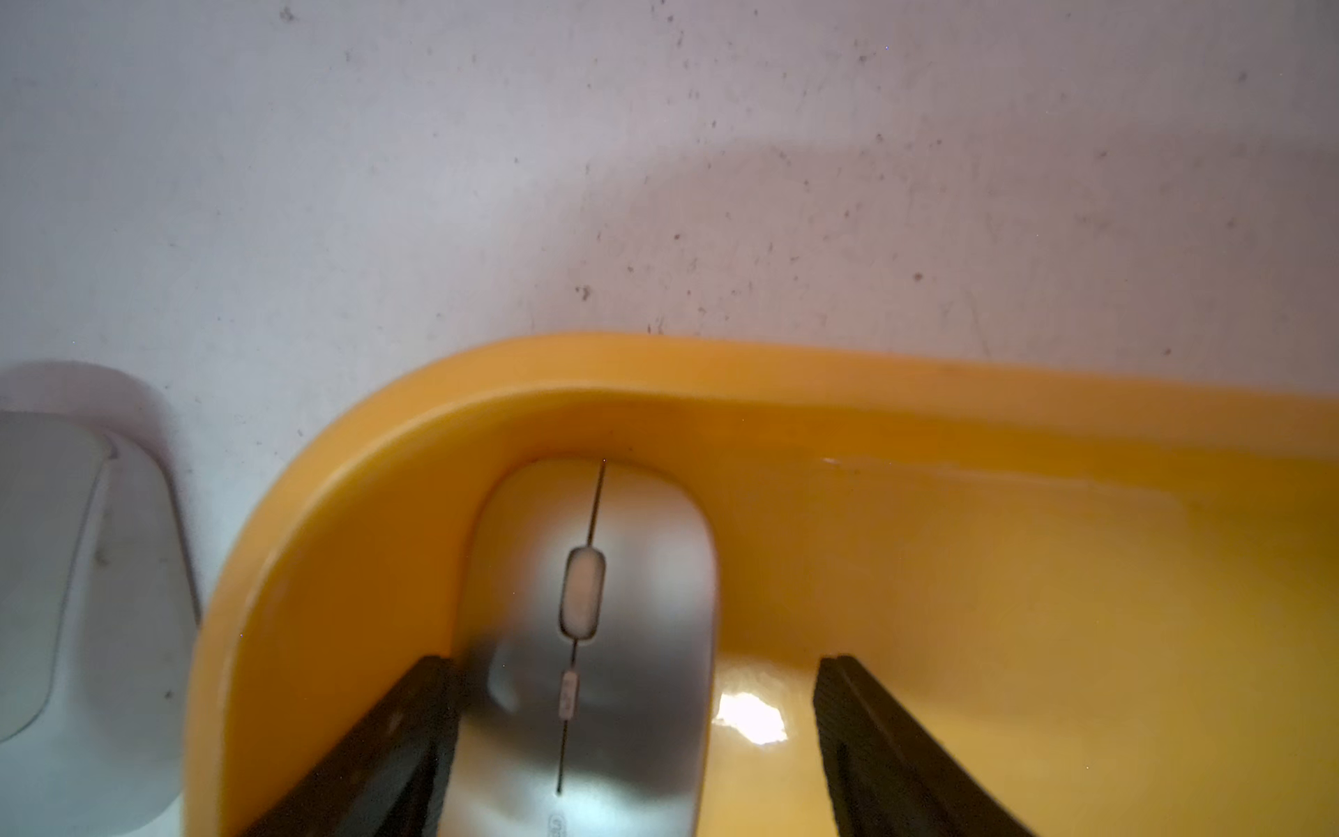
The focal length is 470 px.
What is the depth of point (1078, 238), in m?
0.107
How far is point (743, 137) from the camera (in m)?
0.112
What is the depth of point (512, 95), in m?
0.116
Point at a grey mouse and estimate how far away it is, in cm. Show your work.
Location: (583, 643)
Opposite edges: (453, 643), (712, 662)
Apparent size = √((712 - 453)² + (662 - 643)²) = 260 px
Real size ≈ 5.6 cm
Depth = focal length × real size / apparent size = 470 × 5.6 / 260 = 10.1 cm
